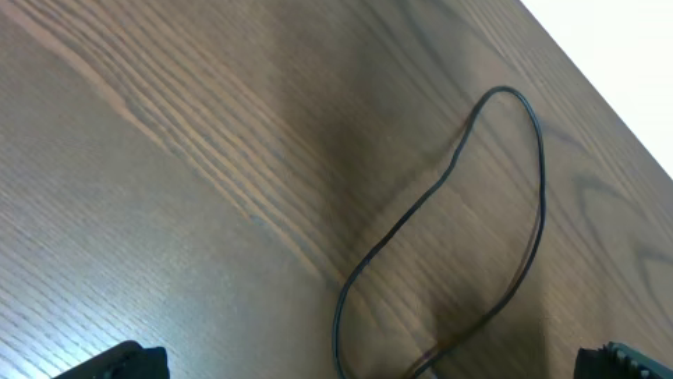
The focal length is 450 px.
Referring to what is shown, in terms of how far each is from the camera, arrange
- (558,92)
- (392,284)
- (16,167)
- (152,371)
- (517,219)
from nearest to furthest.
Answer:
(152,371)
(16,167)
(392,284)
(517,219)
(558,92)

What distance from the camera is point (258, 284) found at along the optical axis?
0.361 m

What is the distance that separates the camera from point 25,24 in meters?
0.340

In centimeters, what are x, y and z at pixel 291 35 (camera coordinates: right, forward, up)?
(-3.7, 39.3, 13.0)

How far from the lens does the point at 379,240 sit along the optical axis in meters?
0.392

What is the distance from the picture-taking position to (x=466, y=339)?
404 millimetres

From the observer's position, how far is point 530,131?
450 mm

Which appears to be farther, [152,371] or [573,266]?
[573,266]

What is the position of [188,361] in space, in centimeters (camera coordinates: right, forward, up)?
(-10.9, 34.1, -12.8)

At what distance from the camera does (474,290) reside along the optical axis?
412 mm

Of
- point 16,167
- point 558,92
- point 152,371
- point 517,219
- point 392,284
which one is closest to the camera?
point 152,371

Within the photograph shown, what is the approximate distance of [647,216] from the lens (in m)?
0.482

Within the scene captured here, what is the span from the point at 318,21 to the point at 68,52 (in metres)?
0.191

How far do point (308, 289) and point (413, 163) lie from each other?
0.145m

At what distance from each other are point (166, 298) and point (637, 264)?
47.7cm

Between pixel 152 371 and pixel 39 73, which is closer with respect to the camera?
pixel 152 371

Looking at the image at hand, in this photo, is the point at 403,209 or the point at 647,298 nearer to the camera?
the point at 403,209

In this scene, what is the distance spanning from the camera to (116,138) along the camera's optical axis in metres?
0.346

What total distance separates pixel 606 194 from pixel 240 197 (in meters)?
0.384

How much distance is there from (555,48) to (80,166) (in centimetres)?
45.7

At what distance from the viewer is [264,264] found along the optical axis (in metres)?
0.364

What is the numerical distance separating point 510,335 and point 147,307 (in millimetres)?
320

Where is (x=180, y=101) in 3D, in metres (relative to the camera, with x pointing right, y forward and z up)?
(-0.119, 0.362, 0.068)
